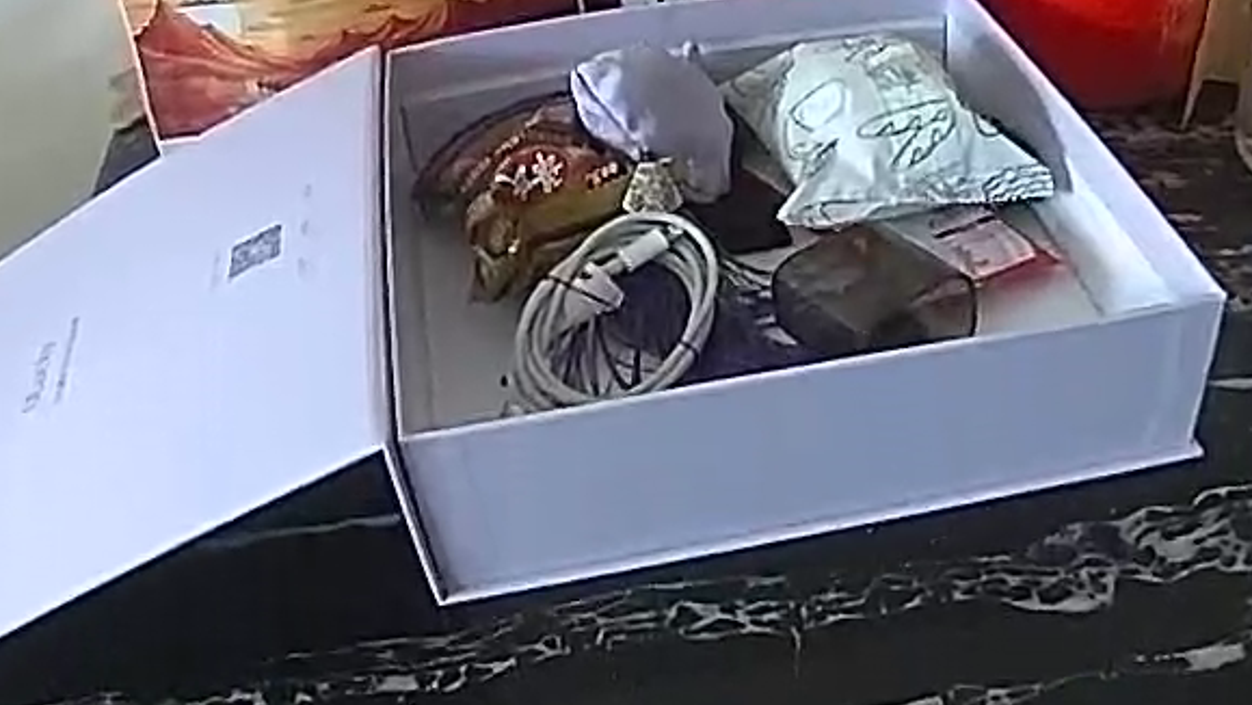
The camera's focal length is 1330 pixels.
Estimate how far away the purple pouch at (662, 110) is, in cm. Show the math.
True size ~ 5.9 cm
Opposite edges: (585, 61), (732, 155)
Size in pixels = sqrt((732 - 585)**2 + (155 - 61)**2) = 174 px
Depth = focal length * true size / size in pixels = 1330 * 5.9 / 174 = 45.1 cm
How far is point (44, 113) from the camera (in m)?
0.67
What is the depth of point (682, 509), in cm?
34.9
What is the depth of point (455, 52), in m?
0.47
